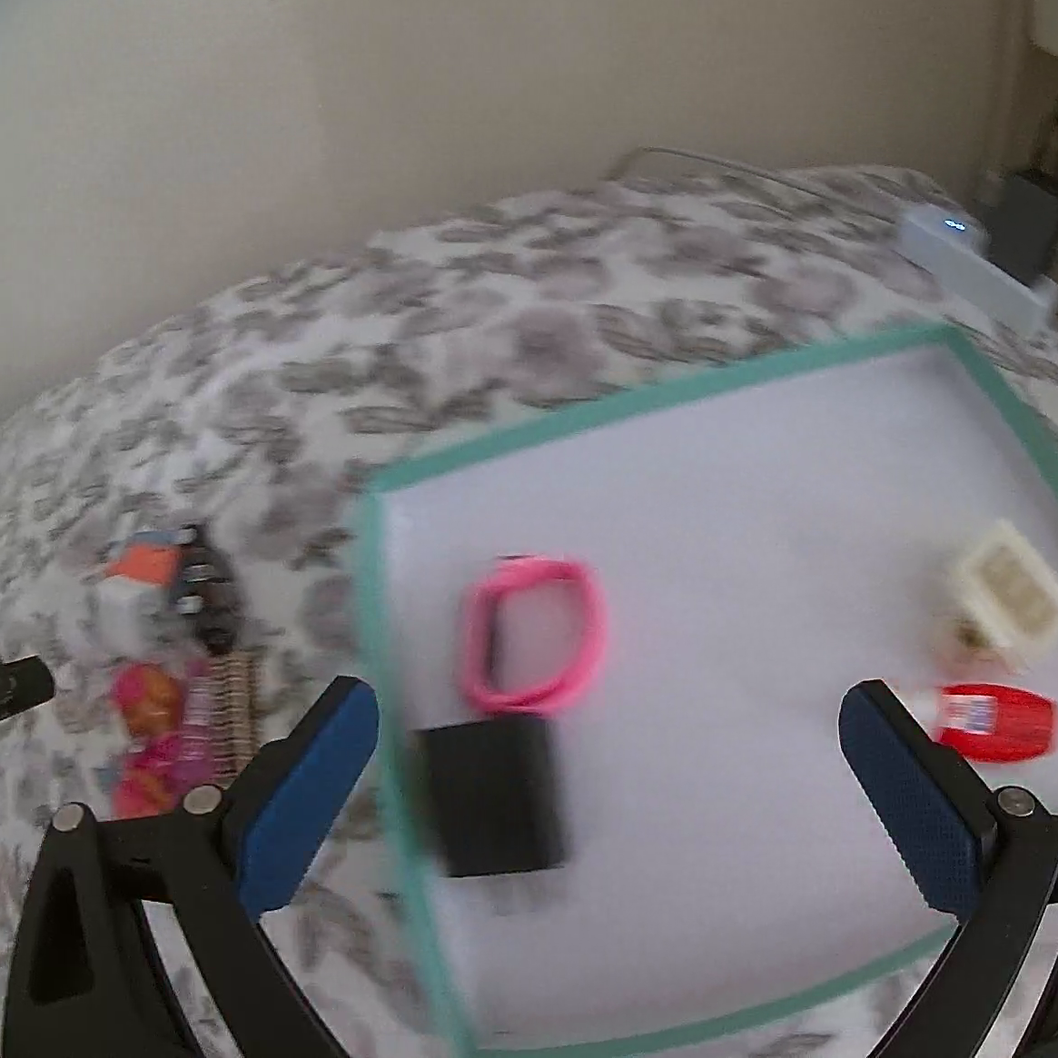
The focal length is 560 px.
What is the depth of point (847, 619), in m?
0.195
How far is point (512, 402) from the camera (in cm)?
28.0
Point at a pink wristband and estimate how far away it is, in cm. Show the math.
Location: (530, 572)
Edge pixels: (464, 630), (606, 643)
Apparent size = sqrt((606 - 464)**2 + (643 - 630)**2) = 143 px
True size ~ 5.0 cm
Distance = focal length * true size / apparent size = 560 * 5.0 / 143 = 19.6 cm
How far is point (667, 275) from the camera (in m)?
0.318
